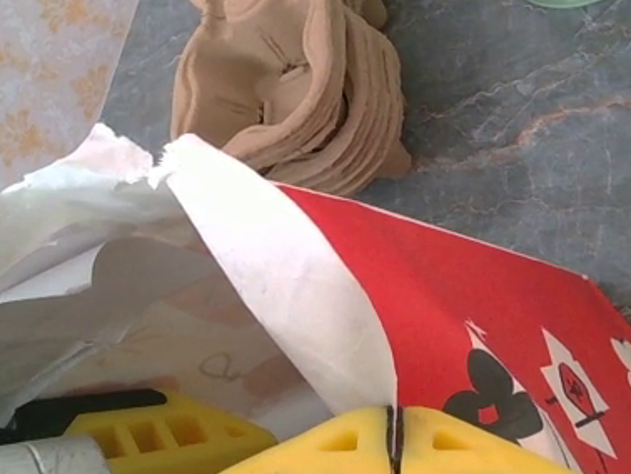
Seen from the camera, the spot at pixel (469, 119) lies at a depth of 37 cm.
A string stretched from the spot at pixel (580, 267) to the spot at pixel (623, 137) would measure 7 cm.
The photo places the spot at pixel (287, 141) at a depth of 30 cm.
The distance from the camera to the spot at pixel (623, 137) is 30 cm.
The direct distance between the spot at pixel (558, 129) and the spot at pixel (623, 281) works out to 9 cm.
